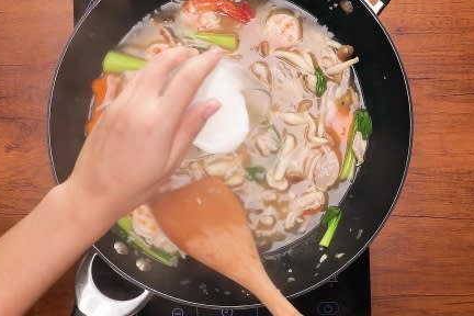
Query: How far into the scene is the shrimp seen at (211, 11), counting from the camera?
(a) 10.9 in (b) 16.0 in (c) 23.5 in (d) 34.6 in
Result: d
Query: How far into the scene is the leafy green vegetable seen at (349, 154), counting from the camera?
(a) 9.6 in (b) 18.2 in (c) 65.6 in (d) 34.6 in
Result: d
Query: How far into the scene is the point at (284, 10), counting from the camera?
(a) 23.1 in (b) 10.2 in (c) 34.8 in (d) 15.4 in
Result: c
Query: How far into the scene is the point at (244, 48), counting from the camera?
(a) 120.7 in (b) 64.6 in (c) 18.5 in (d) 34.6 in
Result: d
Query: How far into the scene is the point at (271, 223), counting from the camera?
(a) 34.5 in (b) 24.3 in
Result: a
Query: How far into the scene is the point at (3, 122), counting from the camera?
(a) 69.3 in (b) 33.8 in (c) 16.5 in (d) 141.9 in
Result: b
